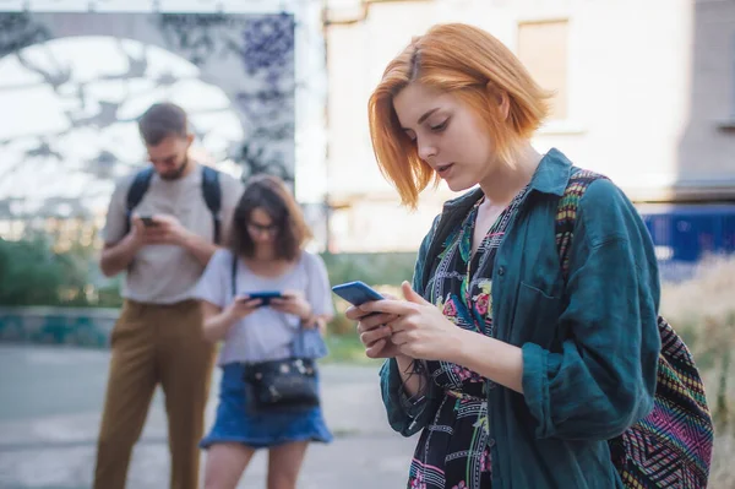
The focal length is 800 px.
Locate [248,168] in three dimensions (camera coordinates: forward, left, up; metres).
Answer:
(10.84, 1.61, 1.03)

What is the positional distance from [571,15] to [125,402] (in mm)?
10295

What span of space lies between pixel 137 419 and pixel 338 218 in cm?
890

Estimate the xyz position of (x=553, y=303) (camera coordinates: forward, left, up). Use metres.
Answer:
(1.48, -0.34, -0.11)

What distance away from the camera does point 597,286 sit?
4.56 feet

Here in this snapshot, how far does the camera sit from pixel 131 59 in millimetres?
10961

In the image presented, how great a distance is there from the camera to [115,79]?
10938 millimetres

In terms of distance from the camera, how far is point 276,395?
3.13 metres

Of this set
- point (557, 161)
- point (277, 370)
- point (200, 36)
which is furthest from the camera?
point (200, 36)

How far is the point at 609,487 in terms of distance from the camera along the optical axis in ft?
5.01

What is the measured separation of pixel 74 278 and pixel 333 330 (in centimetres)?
401

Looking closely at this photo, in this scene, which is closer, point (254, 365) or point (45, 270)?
point (254, 365)

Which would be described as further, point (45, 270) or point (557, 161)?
point (45, 270)

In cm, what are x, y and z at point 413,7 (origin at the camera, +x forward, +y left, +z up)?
(1259, -72, 371)

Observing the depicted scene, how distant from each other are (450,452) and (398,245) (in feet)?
34.9

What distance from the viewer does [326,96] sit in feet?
38.7

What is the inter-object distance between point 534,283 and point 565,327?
0.32 feet

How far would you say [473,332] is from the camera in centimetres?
147

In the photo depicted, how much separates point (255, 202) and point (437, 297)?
1.85 m

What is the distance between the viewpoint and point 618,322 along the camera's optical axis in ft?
4.51

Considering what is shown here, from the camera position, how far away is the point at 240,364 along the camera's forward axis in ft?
10.6

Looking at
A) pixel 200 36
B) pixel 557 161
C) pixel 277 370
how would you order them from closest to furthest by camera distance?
pixel 557 161, pixel 277 370, pixel 200 36

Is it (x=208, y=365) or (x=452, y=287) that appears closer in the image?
(x=452, y=287)
